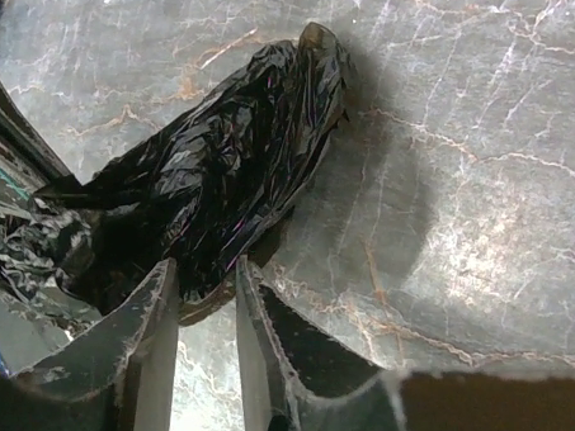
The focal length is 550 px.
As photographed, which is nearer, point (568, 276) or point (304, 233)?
point (568, 276)

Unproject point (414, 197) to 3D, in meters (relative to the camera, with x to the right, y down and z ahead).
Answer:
(0.039, -0.006, 0.177)

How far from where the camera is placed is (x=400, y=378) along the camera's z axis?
0.035 metres

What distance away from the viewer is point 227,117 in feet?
0.547

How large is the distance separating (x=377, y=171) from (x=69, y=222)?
0.100m

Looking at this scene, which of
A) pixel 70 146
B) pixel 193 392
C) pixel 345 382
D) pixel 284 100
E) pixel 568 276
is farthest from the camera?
pixel 70 146

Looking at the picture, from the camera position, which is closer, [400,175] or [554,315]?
[554,315]

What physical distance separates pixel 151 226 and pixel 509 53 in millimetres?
114

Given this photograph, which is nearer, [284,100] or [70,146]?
[284,100]

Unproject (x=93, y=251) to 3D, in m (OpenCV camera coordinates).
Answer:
(-0.055, 0.010, 0.150)

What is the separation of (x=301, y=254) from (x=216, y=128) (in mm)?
59

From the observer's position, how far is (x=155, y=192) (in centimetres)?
15.9

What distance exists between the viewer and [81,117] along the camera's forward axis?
0.307 m

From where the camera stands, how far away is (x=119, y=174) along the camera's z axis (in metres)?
0.170

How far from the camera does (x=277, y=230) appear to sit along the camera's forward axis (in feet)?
0.629

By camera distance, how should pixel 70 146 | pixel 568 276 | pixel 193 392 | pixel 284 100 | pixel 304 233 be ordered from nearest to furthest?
1. pixel 568 276
2. pixel 284 100
3. pixel 304 233
4. pixel 193 392
5. pixel 70 146

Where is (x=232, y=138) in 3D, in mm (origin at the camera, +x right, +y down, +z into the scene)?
(-17, -23, 164)

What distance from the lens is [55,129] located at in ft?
1.065

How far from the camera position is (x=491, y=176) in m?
0.164

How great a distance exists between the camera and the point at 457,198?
169 millimetres

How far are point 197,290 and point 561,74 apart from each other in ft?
0.382

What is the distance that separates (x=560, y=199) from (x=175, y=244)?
103 millimetres

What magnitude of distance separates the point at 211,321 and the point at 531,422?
0.194 metres
